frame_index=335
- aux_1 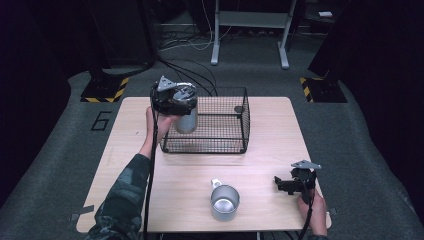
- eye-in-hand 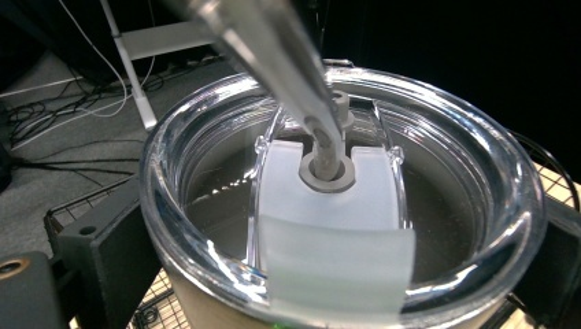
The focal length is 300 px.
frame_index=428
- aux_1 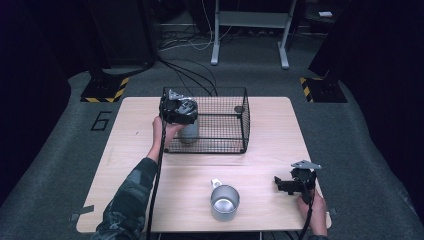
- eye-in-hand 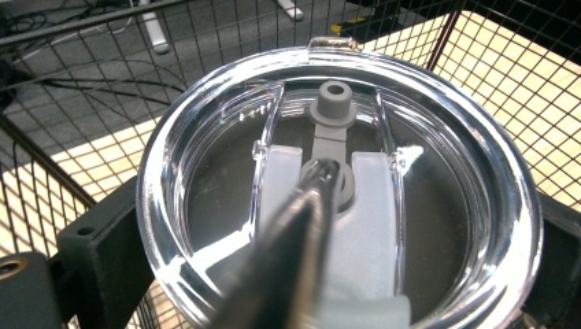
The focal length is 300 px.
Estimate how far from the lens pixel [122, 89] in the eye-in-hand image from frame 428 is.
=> 4.3 ft, roughly.
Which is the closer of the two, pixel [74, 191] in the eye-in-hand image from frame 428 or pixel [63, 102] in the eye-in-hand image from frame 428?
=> Pixel [74, 191] in the eye-in-hand image from frame 428 is closest.
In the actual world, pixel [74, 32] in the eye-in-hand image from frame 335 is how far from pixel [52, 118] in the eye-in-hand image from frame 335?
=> About 1.6 ft.
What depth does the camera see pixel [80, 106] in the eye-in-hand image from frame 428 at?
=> Pixel [80, 106] in the eye-in-hand image from frame 428 sits about 4.1 ft away.
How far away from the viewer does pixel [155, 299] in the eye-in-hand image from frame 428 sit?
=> Estimated at 0.7 ft.
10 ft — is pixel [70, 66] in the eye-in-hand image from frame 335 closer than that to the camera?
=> yes
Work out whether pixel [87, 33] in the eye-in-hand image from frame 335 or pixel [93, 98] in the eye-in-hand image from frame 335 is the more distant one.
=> Farther: pixel [93, 98] in the eye-in-hand image from frame 335
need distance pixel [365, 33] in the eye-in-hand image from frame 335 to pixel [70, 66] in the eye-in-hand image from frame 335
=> Estimated: 5.5 ft.
